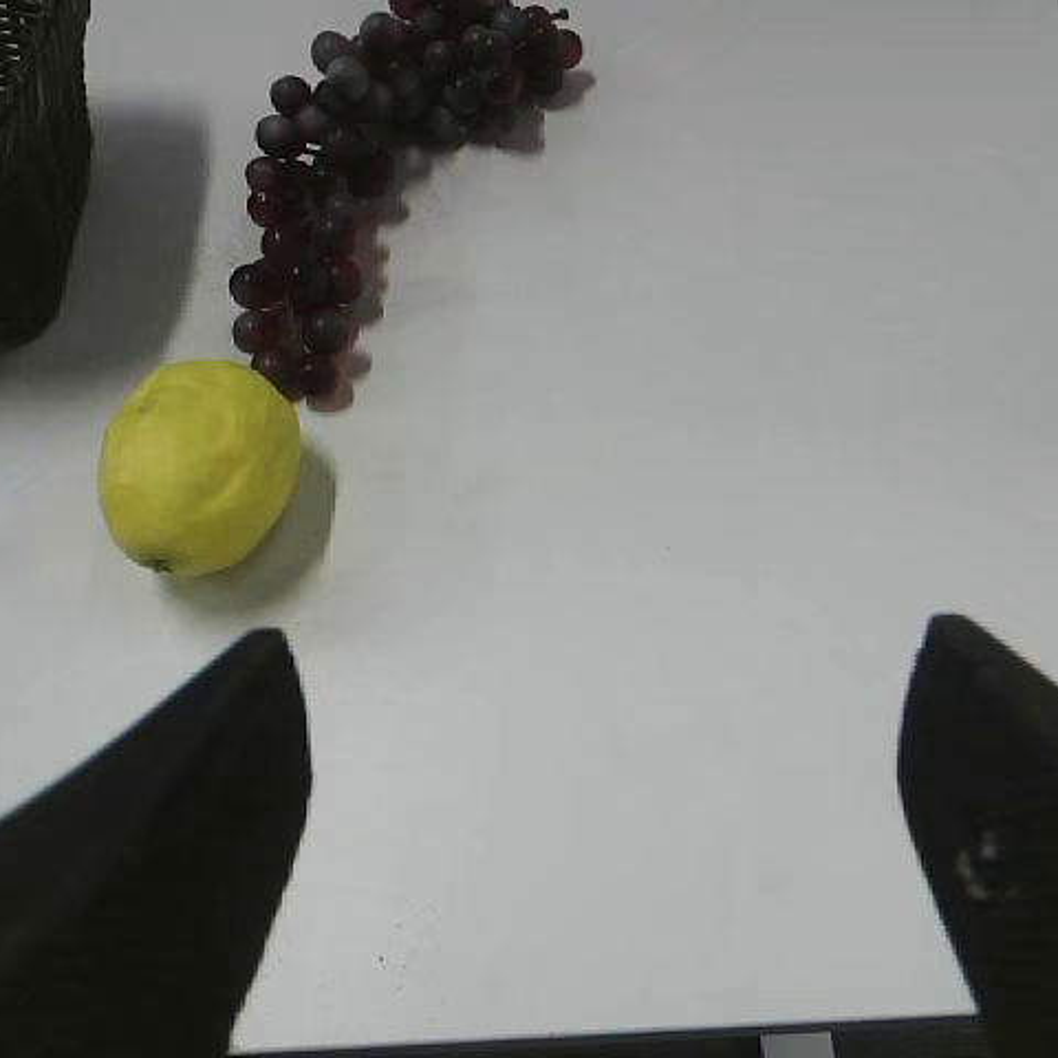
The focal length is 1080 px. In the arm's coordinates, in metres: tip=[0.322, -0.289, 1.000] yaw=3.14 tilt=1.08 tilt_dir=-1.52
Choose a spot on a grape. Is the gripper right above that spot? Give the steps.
Grape: at (342, 186)
Spot straight below the gripper: below the picture
Offset right in the picture: about -0.127 m
Offset up in the picture: about 0.343 m
Picture right, in the arm's axes = (cos(yaw), sin(yaw)) = (cos(3.14), sin(3.14)) = (-1.000, 0.002)
Picture up, in the arm's axes = (-sin(yaw), cos(yaw)) = (-0.002, -1.000)
Move = offset right * picture right + offset up * picture up = -0.127 * (-1.000, 0.002) + 0.343 * (-0.002, -1.000) = (0.126, -0.343) m
New position = tip + move = (0.322, -0.289) + (0.126, -0.343) = (0.448, -0.632) m
Length of the move = sqrt(0.126^2 + (-0.343)^2) = 0.365 m
Lined up (within 0.02 m)? 0.365 >= 0.02, so no
